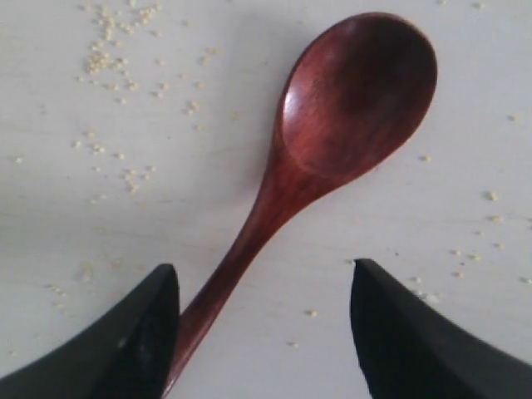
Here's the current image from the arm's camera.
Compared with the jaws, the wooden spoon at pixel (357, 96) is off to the right.
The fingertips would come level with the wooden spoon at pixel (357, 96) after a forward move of 0.029 m.
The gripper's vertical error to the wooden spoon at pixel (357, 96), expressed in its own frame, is 0.052 m up.
